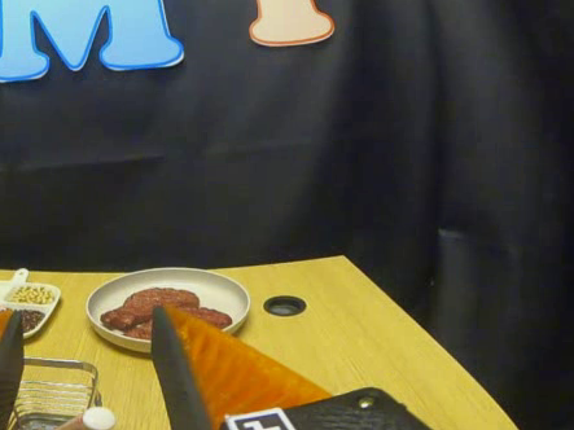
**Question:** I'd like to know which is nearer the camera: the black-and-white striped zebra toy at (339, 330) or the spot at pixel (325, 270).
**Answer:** I can't spot any black-and-white striped zebra toy.

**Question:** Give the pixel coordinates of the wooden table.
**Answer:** (368, 367)

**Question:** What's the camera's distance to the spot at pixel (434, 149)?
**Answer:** 0.81 m or so.

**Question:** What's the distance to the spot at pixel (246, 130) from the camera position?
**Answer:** Maybe 0.73 m.

